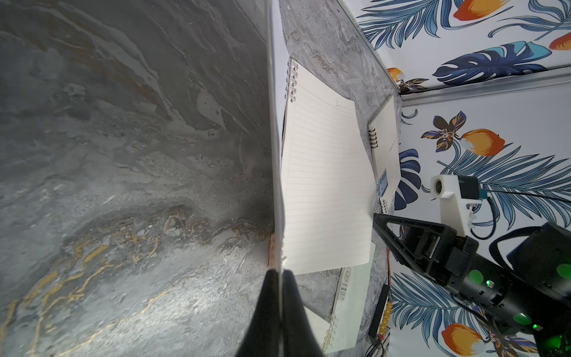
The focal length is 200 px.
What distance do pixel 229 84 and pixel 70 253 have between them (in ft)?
0.554

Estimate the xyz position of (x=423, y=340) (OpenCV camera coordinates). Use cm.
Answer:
(43.3, 48.8, 60.7)

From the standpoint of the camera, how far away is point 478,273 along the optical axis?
256 millimetres

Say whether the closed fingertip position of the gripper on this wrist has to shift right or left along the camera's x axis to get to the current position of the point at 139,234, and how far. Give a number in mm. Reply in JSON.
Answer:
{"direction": "left", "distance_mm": 107}

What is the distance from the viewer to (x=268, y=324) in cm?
6.3

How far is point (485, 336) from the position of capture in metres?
0.521

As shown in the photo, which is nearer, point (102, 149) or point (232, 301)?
point (102, 149)

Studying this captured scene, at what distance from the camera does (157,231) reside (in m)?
0.159

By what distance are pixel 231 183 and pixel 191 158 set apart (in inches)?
1.85

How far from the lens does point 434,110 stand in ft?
2.162

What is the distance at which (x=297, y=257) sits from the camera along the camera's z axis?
291mm

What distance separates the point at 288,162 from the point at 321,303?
250 millimetres

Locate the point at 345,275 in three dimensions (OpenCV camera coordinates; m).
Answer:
(0.129, 0.200, 0.399)

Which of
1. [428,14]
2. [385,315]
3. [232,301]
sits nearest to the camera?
[232,301]

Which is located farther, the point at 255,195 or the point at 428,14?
the point at 428,14

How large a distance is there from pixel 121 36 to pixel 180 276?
7.03 inches

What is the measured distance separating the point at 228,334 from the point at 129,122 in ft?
0.706

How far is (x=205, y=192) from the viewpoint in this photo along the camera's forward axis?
187 mm

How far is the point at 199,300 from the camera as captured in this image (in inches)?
7.37

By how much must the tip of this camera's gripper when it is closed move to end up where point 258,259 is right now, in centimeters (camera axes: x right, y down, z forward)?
(-2.7, 5.0, 14.2)

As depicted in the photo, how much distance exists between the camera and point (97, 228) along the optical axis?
13.4 cm

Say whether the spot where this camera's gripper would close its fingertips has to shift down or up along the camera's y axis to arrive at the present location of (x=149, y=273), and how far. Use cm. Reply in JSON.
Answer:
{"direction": "down", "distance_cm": 2.6}

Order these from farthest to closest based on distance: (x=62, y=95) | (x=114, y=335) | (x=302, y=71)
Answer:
(x=302, y=71), (x=114, y=335), (x=62, y=95)

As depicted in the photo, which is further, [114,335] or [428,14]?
[428,14]

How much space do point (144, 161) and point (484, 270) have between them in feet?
1.322

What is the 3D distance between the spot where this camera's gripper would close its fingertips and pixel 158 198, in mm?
120

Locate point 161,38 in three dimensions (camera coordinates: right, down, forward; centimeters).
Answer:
(-9.3, -9.5, 15.4)
